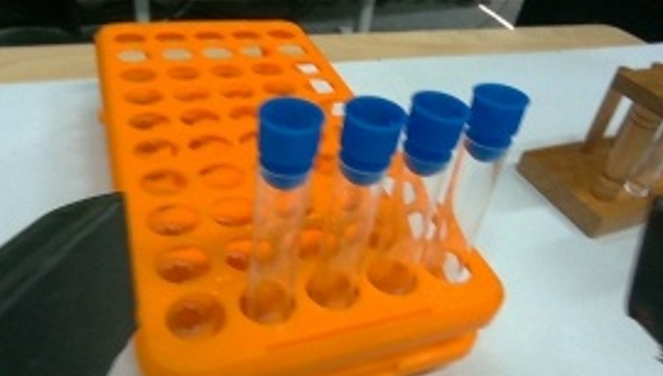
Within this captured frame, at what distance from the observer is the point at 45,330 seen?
0.210 feet

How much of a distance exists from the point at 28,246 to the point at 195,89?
210 mm

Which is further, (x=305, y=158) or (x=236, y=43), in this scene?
(x=236, y=43)

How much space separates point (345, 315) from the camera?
169 mm

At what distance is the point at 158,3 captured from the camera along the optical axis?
1996 millimetres

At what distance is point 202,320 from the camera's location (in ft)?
0.544

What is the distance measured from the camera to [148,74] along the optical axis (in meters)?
0.275

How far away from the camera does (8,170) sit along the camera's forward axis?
0.891ft

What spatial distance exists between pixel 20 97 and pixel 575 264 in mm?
337

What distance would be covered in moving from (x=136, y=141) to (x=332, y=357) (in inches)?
4.95

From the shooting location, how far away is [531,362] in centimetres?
22.4

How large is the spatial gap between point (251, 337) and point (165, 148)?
106mm

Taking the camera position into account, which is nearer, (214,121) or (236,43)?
(214,121)

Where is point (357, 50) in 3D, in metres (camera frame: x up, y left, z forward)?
(0.129, -0.024, 0.500)

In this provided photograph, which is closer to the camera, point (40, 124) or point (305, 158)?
point (305, 158)

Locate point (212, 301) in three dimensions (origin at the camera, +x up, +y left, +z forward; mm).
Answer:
(-35, 37, 166)

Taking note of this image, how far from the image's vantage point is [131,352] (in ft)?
0.659

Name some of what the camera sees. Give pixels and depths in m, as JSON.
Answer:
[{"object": "orange rack", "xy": [180, 148], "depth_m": 0.226}, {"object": "tubes", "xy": [374, 197], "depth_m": 0.146}]
